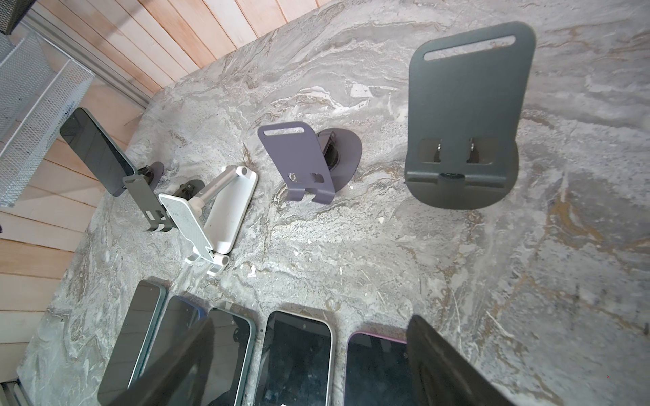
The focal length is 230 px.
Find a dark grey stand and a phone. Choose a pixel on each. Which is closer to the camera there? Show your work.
Dark grey stand: at (466, 89), depth: about 13.1 cm
Phone: at (296, 362), depth: about 19.3 cm
Comparison: 13.1 < 19.3
Closer: dark grey stand
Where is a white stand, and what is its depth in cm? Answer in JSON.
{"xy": [231, 189], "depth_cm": 32.4}
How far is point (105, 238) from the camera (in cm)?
49.1
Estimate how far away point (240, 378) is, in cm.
21.2
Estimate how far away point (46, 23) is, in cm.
52.7
